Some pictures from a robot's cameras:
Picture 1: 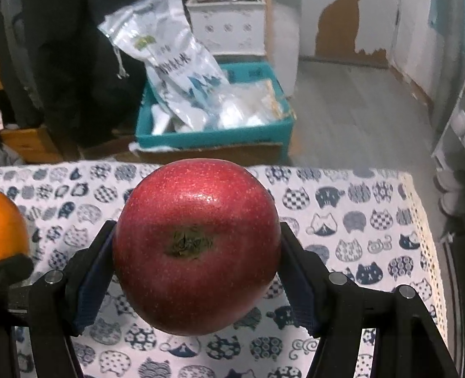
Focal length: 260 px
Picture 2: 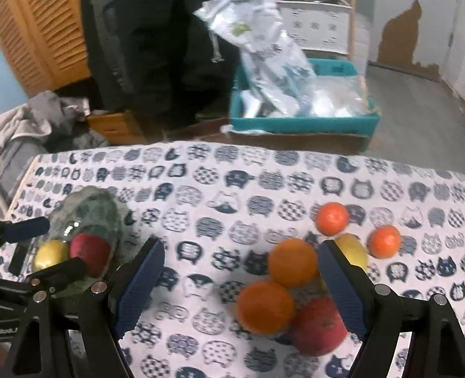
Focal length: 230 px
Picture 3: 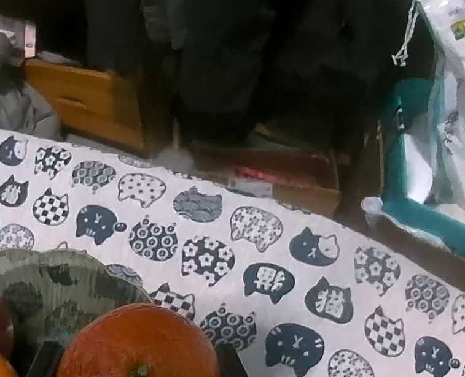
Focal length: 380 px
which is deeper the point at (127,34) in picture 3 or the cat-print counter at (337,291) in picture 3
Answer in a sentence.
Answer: Out of the point at (127,34) in picture 3 and the cat-print counter at (337,291) in picture 3, the one further from the camera is the point at (127,34) in picture 3.
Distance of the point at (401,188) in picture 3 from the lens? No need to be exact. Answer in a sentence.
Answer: The point at (401,188) in picture 3 has a depth from the camera of 0.40 metres.
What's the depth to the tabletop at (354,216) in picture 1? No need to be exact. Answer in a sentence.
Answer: From the lens, the tabletop at (354,216) in picture 1 is about 0.38 metres away.
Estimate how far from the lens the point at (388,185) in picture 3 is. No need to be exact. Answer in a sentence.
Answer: The distance from the camera to the point at (388,185) in picture 3 is 0.43 metres.
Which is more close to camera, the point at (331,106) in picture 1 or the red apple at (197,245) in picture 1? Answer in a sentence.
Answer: Measured from the camera, the closer of the point at (331,106) in picture 1 and the red apple at (197,245) in picture 1 is the red apple at (197,245) in picture 1.
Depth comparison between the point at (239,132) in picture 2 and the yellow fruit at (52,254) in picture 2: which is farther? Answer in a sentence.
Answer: Of the point at (239,132) in picture 2 and the yellow fruit at (52,254) in picture 2, the more distant from the viewpoint is the point at (239,132) in picture 2.
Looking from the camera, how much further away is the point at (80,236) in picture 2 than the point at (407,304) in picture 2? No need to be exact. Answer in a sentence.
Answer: Subtracting the depth of the point at (407,304) in picture 2 from that of the point at (80,236) in picture 2 gives 0.23 metres.
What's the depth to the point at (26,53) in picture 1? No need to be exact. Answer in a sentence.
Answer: The photo places the point at (26,53) in picture 1 at a depth of 0.44 metres.
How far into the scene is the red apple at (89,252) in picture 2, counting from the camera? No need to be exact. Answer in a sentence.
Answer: The estimated depth of the red apple at (89,252) in picture 2 from the camera is 0.29 metres.
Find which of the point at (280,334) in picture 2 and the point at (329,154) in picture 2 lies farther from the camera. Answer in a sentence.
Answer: Depth comparison of the point at (280,334) in picture 2 and the point at (329,154) in picture 2: the farther is the point at (329,154) in picture 2.
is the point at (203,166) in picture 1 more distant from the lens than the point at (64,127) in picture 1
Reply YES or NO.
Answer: NO
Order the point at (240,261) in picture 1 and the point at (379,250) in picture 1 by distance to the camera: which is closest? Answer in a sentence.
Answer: Between the point at (379,250) in picture 1 and the point at (240,261) in picture 1, the nearer to the camera turns out to be the point at (240,261) in picture 1.
